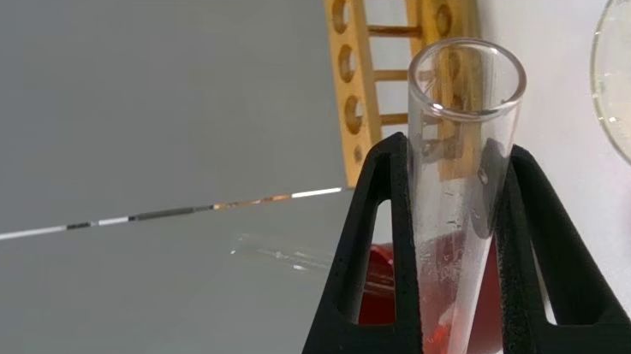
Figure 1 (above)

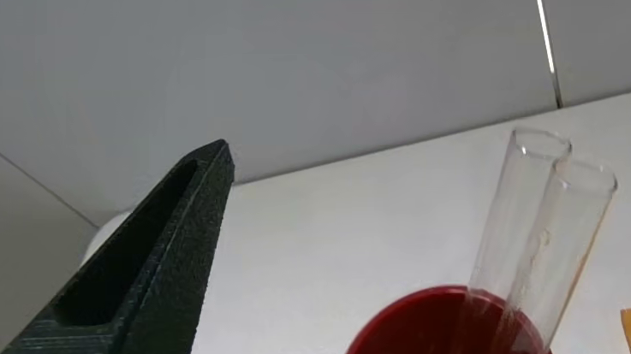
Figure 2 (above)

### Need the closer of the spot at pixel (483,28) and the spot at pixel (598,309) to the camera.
Checking the spot at pixel (483,28) against the spot at pixel (598,309), the one with less depth is the spot at pixel (598,309).

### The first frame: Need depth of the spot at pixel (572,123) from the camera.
The camera is separated from the spot at pixel (572,123) by 27.1 cm.

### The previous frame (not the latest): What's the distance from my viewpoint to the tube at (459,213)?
The camera is separated from the tube at (459,213) by 11.5 cm.

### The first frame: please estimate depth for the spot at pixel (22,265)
Relative to the camera, the spot at pixel (22,265) sits at a depth of 46.0 cm.

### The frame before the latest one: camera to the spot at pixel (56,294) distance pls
Looking through the camera, the spot at pixel (56,294) is about 46.6 cm away.

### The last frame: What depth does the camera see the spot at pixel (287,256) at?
Looking through the camera, the spot at pixel (287,256) is about 39.6 cm away.

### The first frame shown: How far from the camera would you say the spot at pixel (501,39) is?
Along the camera's viewing axis, the spot at pixel (501,39) is 31.6 cm out.

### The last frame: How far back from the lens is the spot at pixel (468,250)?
Relative to the camera, the spot at pixel (468,250) sits at a depth of 32.9 cm.

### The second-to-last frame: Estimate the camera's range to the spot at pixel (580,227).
The spot at pixel (580,227) lies at roughly 27.4 cm from the camera.

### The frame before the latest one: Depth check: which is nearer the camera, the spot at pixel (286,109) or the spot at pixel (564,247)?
In the depth comparison of the spot at pixel (286,109) and the spot at pixel (564,247), the closer one is the spot at pixel (564,247).

